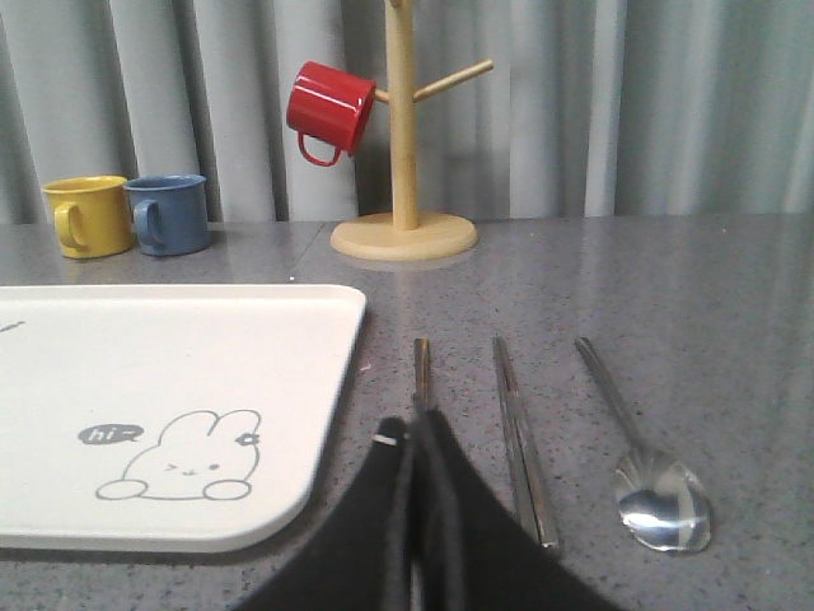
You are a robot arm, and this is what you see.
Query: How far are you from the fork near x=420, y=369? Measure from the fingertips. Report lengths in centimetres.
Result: Around 25.5 centimetres
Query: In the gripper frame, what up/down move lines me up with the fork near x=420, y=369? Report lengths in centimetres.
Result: 10.3 centimetres down
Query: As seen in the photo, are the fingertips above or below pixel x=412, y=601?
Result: Above
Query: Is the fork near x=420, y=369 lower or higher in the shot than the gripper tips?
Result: Higher
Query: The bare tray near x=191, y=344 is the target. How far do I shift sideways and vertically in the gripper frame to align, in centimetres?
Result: 14.5 centimetres left; 10.8 centimetres down
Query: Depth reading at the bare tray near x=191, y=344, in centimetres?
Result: Around 41.4 centimetres
